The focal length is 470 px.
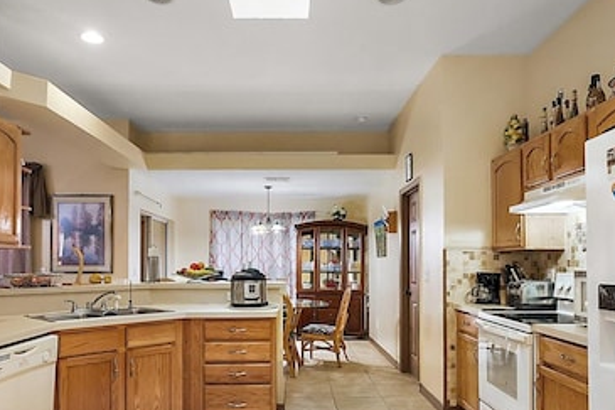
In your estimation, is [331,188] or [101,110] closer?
[101,110]

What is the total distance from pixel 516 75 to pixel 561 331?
2338 millimetres

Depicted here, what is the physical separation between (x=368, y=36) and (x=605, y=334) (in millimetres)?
2522

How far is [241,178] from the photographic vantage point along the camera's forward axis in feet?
20.0

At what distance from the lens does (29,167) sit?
16.1ft

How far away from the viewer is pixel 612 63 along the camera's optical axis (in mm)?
2936

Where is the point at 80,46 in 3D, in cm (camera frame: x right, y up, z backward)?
(-169, 115, -356)

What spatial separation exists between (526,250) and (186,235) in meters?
5.80

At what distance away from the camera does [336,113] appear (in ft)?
17.3

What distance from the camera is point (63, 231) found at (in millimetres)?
4966

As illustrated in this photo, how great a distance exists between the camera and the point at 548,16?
330cm

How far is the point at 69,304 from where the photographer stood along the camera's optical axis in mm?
3112

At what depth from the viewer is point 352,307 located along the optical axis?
7.45 metres

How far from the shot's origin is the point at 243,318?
10.3ft

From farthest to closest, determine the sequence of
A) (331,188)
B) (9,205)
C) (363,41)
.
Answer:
(331,188) > (363,41) > (9,205)

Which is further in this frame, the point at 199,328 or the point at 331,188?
the point at 331,188

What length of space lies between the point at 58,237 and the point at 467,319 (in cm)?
419

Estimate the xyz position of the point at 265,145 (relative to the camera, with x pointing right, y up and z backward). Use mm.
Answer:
(-527, 689, -5832)

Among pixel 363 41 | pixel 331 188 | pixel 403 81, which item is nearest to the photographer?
pixel 363 41

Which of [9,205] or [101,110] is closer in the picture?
[9,205]

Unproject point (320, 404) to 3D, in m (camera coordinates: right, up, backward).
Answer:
(0.11, -1.70, -3.86)

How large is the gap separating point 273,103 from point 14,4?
2.42 meters

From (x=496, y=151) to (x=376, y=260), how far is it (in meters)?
3.49
